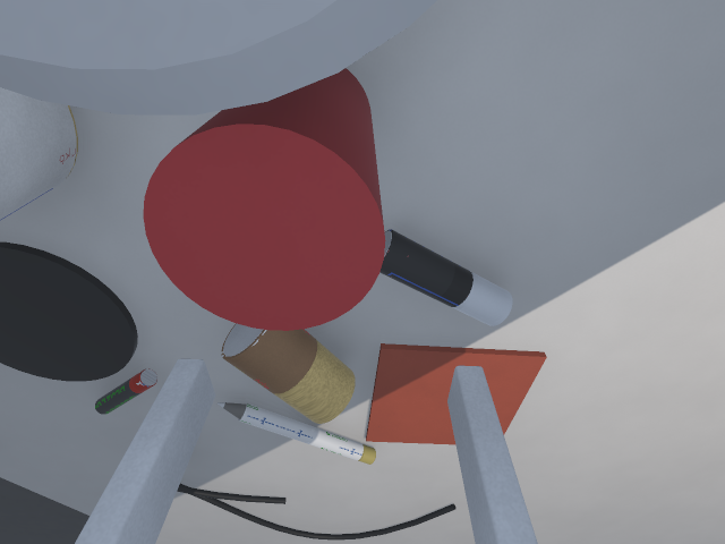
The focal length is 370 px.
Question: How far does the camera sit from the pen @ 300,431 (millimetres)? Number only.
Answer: 235

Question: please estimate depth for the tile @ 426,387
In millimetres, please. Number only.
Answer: 217

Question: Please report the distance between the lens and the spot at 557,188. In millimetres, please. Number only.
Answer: 149

